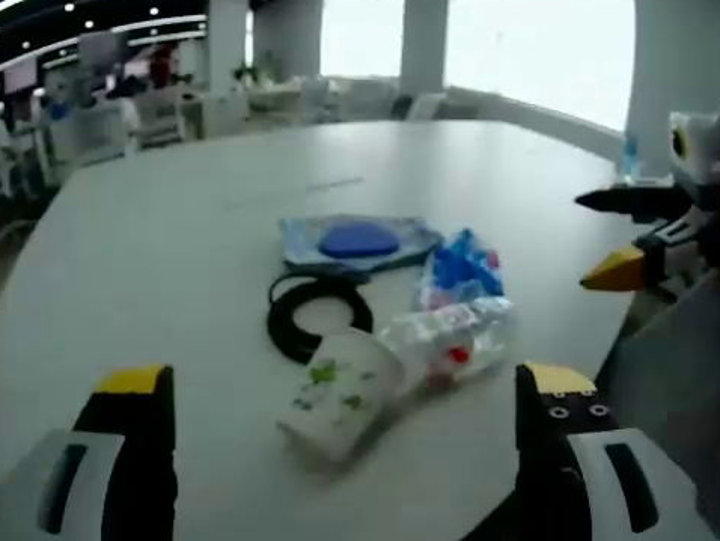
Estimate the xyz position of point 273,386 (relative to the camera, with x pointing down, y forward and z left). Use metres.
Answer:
(0.100, 0.253, 0.072)

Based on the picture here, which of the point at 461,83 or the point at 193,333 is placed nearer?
the point at 193,333

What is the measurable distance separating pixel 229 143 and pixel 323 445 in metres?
0.99

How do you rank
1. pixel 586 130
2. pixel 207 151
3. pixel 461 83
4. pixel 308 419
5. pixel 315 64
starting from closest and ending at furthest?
1. pixel 308 419
2. pixel 207 151
3. pixel 586 130
4. pixel 461 83
5. pixel 315 64

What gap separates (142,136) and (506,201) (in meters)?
2.96

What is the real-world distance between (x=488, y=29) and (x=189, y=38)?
5345 mm

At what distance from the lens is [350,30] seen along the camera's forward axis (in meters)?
3.35

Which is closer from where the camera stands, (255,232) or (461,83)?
(255,232)

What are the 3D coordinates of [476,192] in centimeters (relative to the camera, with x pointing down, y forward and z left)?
(-16.9, 66.6, -26.2)

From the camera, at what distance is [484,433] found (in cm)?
22.3

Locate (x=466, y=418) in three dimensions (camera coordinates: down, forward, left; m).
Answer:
(0.125, 0.237, -0.089)

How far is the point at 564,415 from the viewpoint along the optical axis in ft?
0.24

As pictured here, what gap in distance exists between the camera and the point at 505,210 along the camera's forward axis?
23.33 inches

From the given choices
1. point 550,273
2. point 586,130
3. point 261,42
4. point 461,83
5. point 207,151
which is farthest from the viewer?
point 261,42

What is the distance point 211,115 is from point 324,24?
2.56 metres

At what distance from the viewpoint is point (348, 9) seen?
10.488 ft

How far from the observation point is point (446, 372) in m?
0.26

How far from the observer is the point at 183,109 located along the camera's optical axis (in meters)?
2.43

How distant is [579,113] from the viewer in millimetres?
1741

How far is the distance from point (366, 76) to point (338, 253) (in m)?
3.83

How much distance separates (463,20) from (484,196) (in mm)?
2665

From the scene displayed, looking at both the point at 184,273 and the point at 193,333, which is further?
the point at 184,273

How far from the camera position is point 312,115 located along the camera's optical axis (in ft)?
8.62
